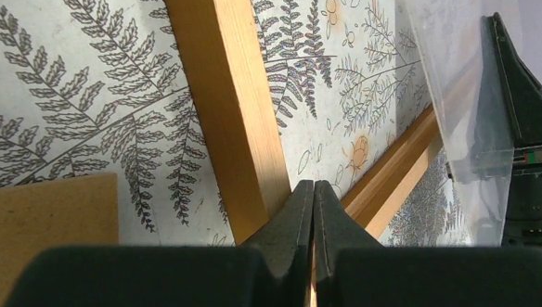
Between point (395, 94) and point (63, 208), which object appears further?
point (395, 94)

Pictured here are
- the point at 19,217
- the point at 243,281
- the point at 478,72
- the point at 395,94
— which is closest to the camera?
the point at 243,281

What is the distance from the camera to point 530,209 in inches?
9.43

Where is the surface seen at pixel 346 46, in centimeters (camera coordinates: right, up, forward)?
(3.9, 5.5, 20.2)

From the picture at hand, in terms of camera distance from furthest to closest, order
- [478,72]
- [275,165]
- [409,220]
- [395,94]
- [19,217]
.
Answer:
[409,220] > [395,94] > [478,72] > [275,165] > [19,217]

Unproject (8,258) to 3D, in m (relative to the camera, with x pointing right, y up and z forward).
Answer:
(-0.057, -0.023, 0.096)

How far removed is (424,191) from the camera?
1.064 ft

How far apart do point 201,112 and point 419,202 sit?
239 millimetres

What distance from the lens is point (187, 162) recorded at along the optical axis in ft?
0.439

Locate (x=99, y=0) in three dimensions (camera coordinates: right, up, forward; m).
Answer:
(-0.043, 0.039, 0.106)

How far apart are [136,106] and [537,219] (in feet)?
0.820

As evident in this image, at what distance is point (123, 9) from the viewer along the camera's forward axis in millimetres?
111

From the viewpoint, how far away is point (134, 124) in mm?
117

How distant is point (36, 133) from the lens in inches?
3.91

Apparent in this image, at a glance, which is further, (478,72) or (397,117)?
(397,117)

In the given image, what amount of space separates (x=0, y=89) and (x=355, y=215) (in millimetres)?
162

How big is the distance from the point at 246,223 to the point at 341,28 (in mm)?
112

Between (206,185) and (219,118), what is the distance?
27 mm

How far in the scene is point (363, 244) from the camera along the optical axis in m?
0.084

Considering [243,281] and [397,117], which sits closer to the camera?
[243,281]

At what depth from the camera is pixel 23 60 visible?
0.095m

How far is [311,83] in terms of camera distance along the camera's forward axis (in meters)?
0.181

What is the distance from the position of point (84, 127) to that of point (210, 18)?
0.043 metres
